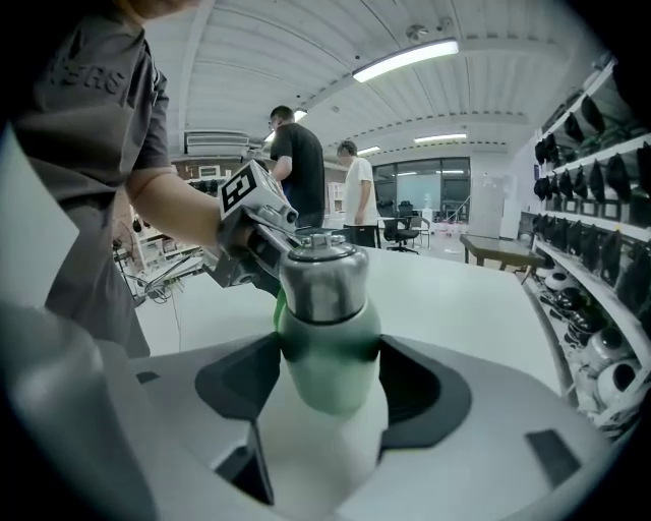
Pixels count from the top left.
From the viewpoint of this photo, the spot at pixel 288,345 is 80 mm away.
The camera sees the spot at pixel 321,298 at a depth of 66 mm.
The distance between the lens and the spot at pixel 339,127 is 2922 mm.
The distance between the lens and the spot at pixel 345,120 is 2614 mm.
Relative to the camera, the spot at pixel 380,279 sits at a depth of 351 mm.
